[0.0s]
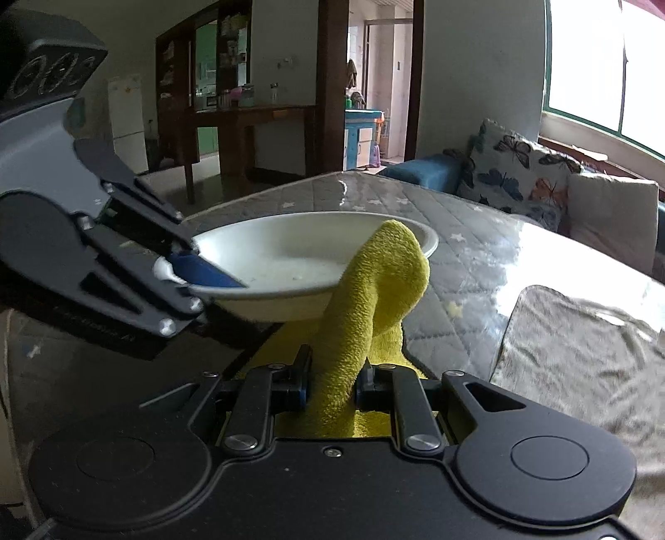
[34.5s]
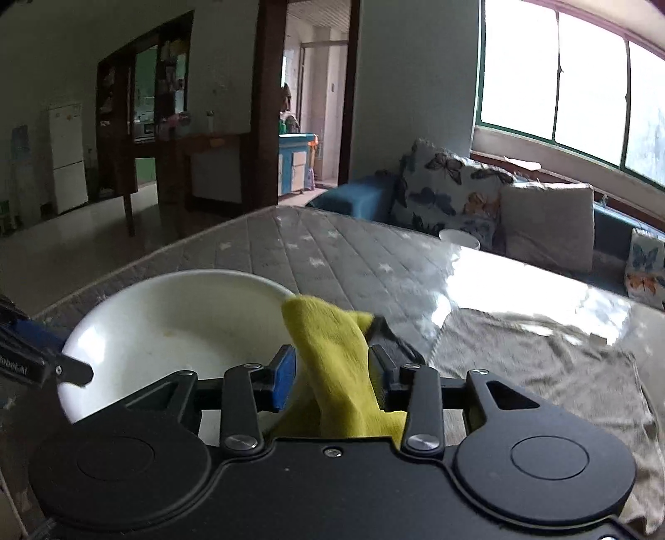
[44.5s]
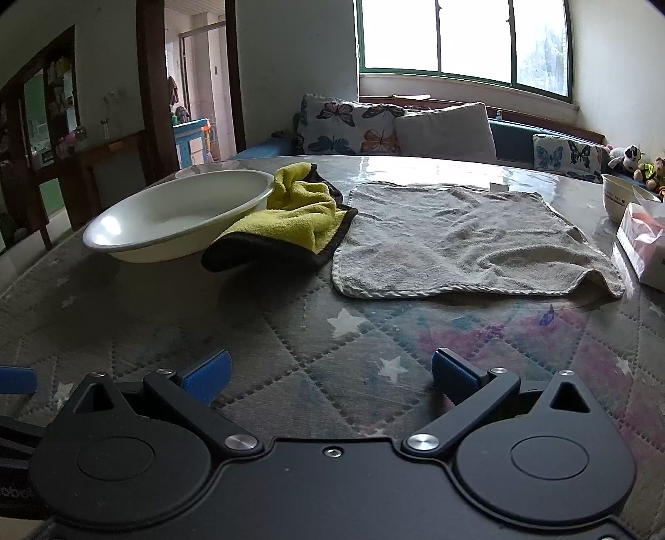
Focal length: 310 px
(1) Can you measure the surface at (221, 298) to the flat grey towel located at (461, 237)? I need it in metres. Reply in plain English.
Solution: Approximately 0.22 m.
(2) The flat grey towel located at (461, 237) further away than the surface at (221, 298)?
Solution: Yes
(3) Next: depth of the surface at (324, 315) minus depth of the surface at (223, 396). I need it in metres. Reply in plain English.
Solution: My estimate is 0.05 m.
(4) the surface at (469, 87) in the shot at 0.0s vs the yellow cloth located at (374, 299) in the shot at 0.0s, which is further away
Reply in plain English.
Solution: The more distant is the surface at (469, 87) in the shot at 0.0s.
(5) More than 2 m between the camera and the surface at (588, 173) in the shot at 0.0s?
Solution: No
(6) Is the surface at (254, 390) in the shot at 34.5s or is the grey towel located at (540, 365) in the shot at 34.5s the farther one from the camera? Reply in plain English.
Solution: The grey towel located at (540, 365) in the shot at 34.5s is further away.
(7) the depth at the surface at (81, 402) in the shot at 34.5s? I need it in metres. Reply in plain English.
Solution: Approximately 0.16 m.
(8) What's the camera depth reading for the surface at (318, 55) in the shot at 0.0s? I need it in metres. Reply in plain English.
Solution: I'd estimate 1.94 m.
